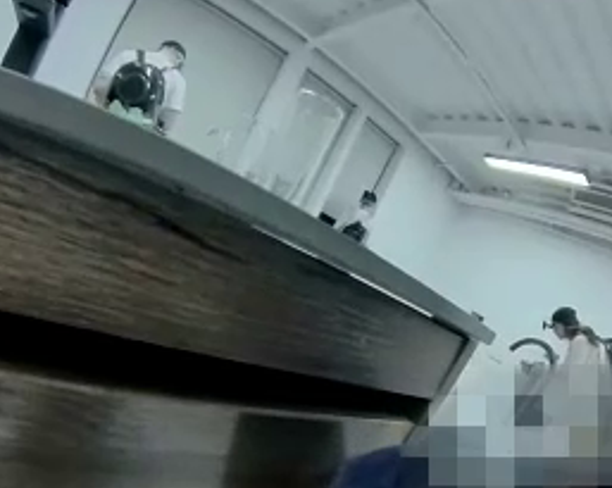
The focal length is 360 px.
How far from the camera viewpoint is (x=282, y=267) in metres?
0.14

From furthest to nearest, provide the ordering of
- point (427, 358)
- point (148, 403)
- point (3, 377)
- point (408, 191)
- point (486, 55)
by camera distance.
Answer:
point (408, 191) > point (486, 55) > point (427, 358) > point (148, 403) > point (3, 377)

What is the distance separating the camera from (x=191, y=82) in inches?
136.35

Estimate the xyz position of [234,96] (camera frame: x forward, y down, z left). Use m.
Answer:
(3.727, -1.540, 0.707)

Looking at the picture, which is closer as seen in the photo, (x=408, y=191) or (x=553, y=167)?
(x=553, y=167)

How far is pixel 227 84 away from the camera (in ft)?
12.00

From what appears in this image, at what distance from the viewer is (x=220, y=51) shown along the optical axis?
3546mm

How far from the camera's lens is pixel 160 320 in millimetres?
119

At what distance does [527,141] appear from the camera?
338.5 cm

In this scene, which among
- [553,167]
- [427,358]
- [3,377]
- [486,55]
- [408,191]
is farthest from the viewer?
[408,191]

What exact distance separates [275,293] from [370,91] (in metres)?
4.49

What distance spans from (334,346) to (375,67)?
4400 millimetres

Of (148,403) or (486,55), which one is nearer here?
(148,403)

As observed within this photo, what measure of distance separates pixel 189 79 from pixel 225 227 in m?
3.85

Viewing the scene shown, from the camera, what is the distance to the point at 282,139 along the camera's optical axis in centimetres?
36.5

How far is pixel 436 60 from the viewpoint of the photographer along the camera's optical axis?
3363mm

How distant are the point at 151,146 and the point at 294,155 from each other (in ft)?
0.89

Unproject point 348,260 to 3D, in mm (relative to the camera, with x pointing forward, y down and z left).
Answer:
(157, 7, -18)

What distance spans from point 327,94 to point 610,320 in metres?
4.00

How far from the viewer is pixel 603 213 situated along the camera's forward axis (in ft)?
11.13

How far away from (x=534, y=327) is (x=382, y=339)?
470.0cm

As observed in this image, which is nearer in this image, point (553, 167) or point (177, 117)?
point (177, 117)

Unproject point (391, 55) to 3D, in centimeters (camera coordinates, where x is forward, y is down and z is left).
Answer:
(365.5, -193.9, -86.3)
